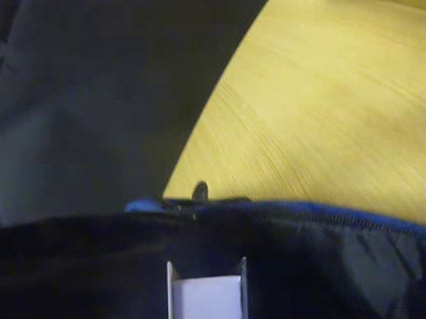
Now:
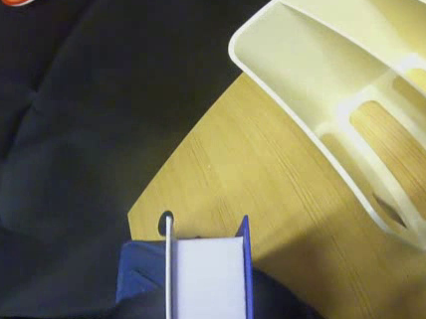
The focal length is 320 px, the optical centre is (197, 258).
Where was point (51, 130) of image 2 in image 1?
[36, 90]
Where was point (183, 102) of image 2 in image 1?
[199, 40]
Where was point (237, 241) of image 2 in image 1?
moved
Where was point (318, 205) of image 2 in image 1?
[421, 94]
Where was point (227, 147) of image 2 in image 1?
[265, 77]
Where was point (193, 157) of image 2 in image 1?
[226, 107]
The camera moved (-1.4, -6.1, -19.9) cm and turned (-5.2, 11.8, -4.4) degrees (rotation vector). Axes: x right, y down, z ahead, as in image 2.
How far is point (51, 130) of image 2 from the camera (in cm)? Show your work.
In image 1: (36, 90)
Lens distortion: too large to triangulate
Estimated depth ~ 46.6 cm
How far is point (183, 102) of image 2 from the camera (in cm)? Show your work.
In image 1: (199, 40)
Lens distortion: too large to triangulate
Estimated depth ~ 51.4 cm
